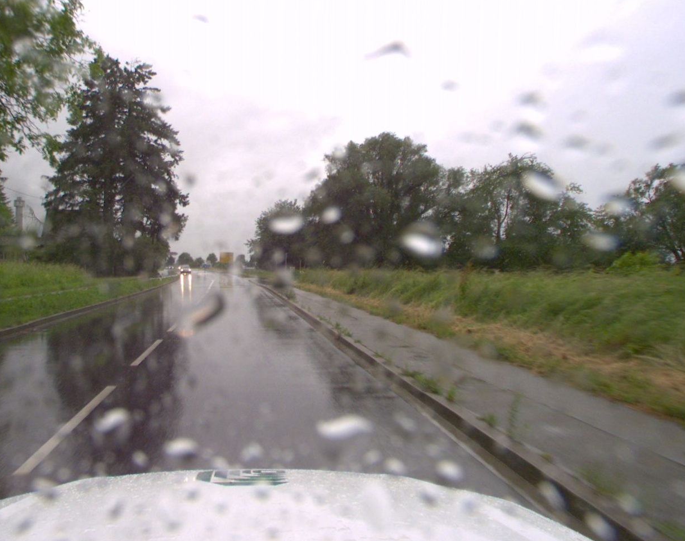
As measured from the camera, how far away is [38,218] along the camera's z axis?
188 ft

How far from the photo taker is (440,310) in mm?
14795

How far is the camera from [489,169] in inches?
2923

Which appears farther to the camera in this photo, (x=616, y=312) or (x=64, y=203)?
(x=64, y=203)

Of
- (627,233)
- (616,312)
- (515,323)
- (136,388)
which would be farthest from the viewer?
(627,233)

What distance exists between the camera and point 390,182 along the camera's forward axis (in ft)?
234

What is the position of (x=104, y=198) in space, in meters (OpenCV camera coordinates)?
(-28.03, -8.41, 59.48)

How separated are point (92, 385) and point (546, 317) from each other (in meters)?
8.01

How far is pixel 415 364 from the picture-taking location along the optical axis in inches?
321

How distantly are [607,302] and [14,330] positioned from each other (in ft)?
39.9

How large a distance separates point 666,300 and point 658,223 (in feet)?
281

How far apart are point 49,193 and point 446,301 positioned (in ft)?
171

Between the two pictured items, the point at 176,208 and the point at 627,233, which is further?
the point at 627,233

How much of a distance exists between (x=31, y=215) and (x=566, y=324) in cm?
6135

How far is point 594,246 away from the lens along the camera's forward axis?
80.2 meters

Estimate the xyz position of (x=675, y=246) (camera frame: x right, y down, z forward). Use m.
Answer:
(45.00, -3.38, 87.56)

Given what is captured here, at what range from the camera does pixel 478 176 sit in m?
74.6

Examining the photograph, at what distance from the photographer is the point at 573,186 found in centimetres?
7413

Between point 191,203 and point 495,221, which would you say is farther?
point 495,221

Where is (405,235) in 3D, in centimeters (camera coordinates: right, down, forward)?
(723, -450, 7375)

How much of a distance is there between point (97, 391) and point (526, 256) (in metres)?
68.0

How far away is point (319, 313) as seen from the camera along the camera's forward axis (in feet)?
50.0

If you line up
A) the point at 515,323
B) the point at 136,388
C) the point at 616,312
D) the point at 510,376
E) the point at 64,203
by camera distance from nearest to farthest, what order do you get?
the point at 136,388 → the point at 510,376 → the point at 616,312 → the point at 515,323 → the point at 64,203
